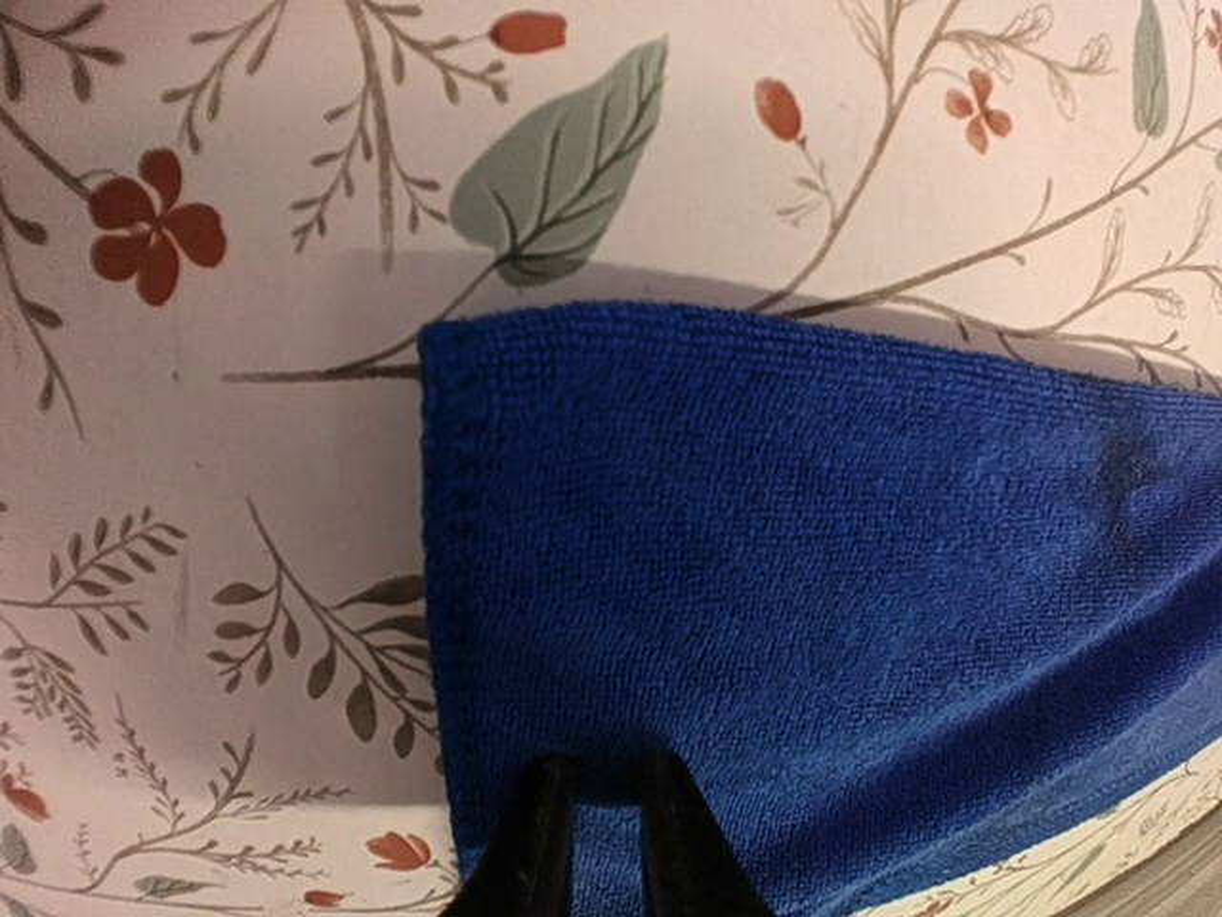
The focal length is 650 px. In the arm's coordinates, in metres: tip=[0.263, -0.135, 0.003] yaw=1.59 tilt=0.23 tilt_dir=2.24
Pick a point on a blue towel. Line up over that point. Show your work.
Blue towel: pixel (902, 583)
Going straight down, the gripper lands at: (605, 770)
Error right in the picture: about 0.047 m
Error up in the picture: about 0.029 m
Picture right, in the arm's axes = (cos(yaw), sin(yaw)) = (cos(1.59), sin(1.59)) = (-0.019, 1.000)
Picture up, in the arm's axes = (-sin(yaw), cos(yaw)) = (-1.000, -0.019)
Move = error right * picture right + error up * picture up = 0.047 * (-0.019, 1.000) + 0.029 * (-1.000, -0.019) = (-0.030, 0.046) m
New position = tip + move = (0.263, -0.135) + (-0.030, 0.046) = (0.233, -0.089) m
Length of the move = sqrt((-0.030)^2 + 0.046^2) = 0.055 m
Lined up before the move (within 0.02 m)? 0.055 >= 0.02, so no
